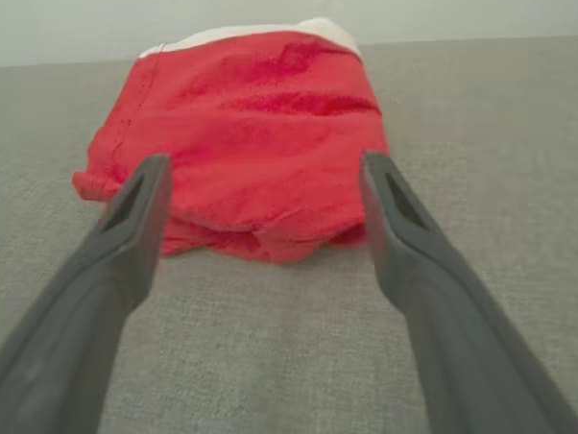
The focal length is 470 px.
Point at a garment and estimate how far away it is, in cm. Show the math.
Location: (246, 101)
Endpoints: (88, 162), (384, 132)
Size in the image = √((384 - 88)² + (162 - 132)²) = 298 px
Real size ≈ 15.9 cm
Depth = focal length × real size / size in the image = 470 × 15.9 / 298 = 25.1 cm
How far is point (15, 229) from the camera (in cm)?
27.8
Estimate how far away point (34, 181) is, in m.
0.32
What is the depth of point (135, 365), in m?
0.20
